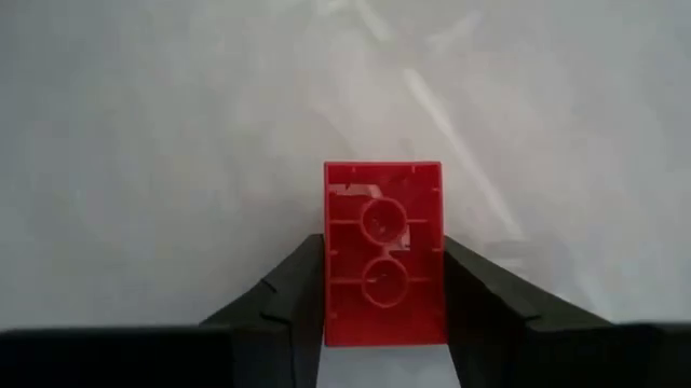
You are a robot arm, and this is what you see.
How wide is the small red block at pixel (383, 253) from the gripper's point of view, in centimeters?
About 3.1 centimeters, judging by the image.

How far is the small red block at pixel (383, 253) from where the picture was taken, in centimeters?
Estimated at 9.5 centimeters.

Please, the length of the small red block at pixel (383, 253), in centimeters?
I'd say 4.9 centimeters.

